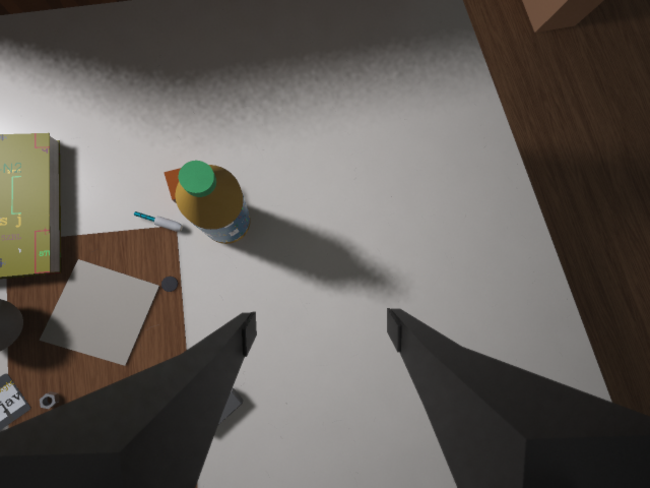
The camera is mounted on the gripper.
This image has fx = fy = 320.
1. Where do I need to move, side to side and up and down, to be pointing at the plug at [161, 222]? (in centimetres) Answer in JSON. Count right and down as positive.
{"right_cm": -21.4, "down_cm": -3.4}
2. Can you tell me the distance from the gripper's fingers to the nut at [45, 402]? (in centimetres) Answer in JSON.
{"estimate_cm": 43.5}
3. Where does pixel [234, 407] lie vertically with respect to the gripper's line of approach, according to the wrist camera? (in centimetres) Answer in JSON. Positive means down.
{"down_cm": 20.1}
